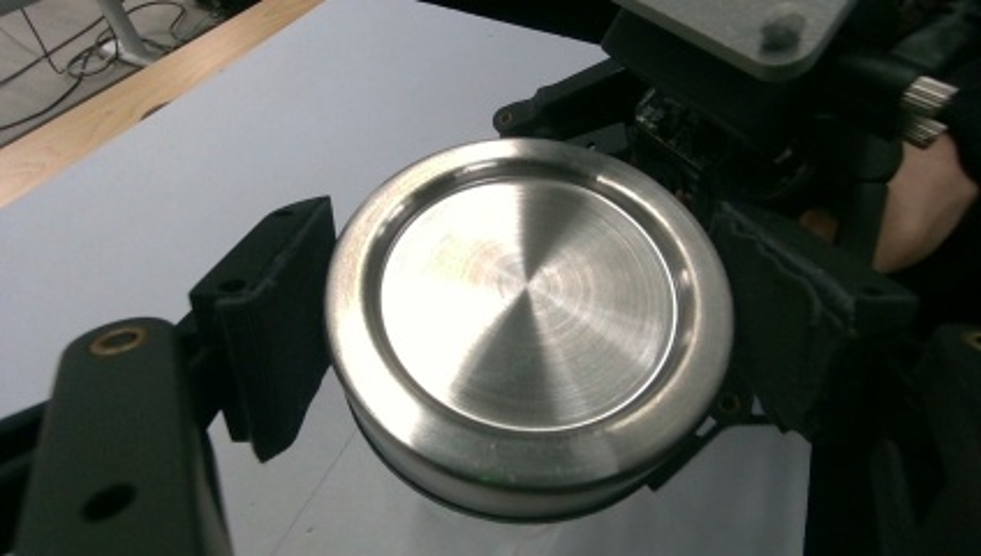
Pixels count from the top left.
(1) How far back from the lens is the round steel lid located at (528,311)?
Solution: 3.3 in
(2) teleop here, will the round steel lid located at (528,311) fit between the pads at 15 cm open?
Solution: yes
